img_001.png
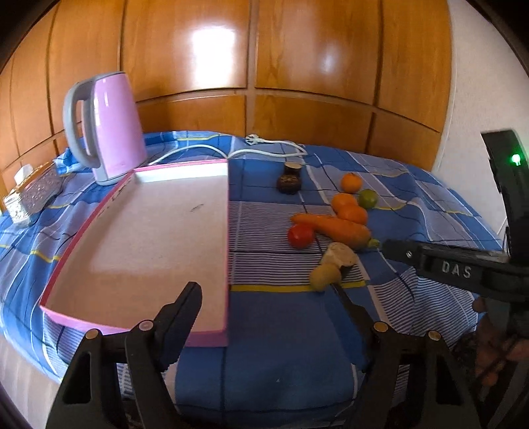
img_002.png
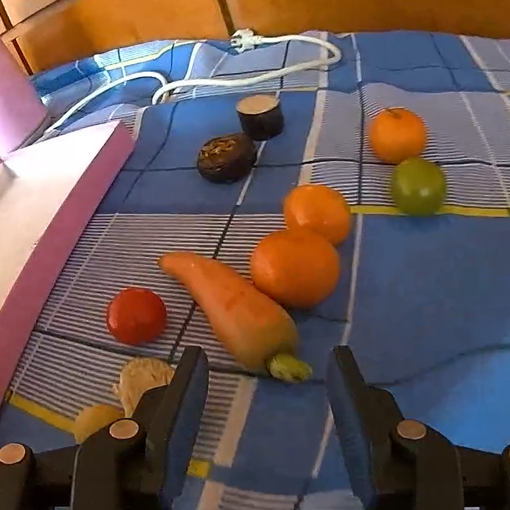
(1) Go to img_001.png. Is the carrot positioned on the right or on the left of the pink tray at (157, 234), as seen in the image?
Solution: right
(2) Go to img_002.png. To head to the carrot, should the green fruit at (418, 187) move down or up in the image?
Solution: down
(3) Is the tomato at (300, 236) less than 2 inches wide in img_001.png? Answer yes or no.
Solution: yes
